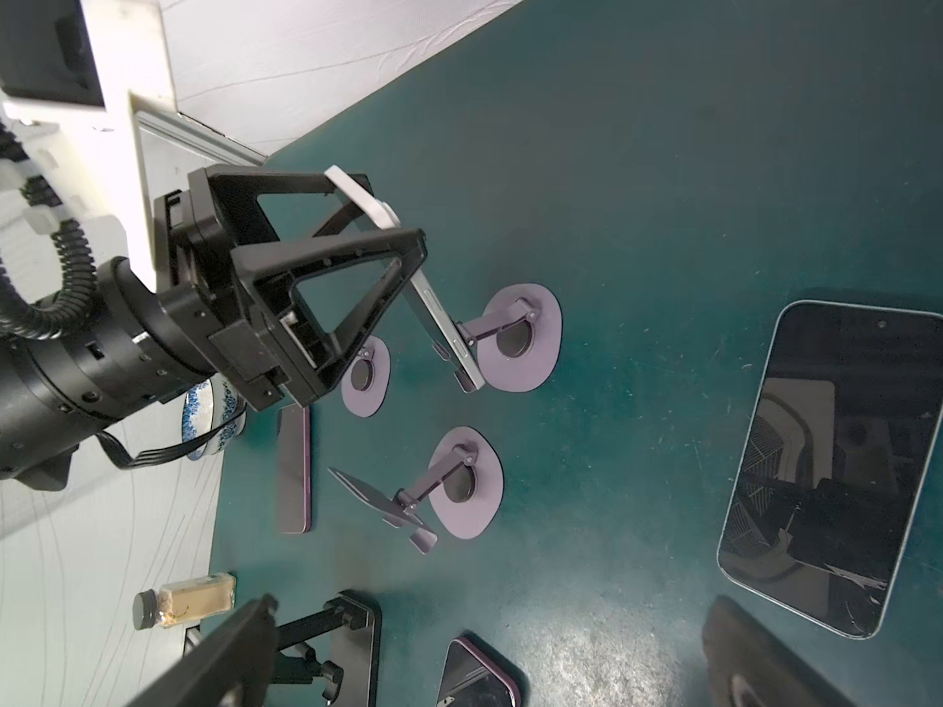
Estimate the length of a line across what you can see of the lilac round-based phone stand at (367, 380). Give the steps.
Physical size ≈ 8.2 cm
Edge pixels: (350, 411), (387, 348)
Size in pixels = √((387 − 350)² + (411 − 348)²) = 73 px
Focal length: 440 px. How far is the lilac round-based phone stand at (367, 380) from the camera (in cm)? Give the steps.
Distance from the camera = focal length × physical size ÷ size in pixels = 440 × 8.2 ÷ 73 = 49.4 cm
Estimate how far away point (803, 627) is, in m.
0.23
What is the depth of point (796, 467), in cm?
23.3
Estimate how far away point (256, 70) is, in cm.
54.2
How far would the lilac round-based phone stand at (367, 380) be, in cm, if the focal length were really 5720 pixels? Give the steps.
Distance from the camera = focal length × physical size ÷ size in pixels = 5720 × 8.2 ÷ 73 = 642.5 cm
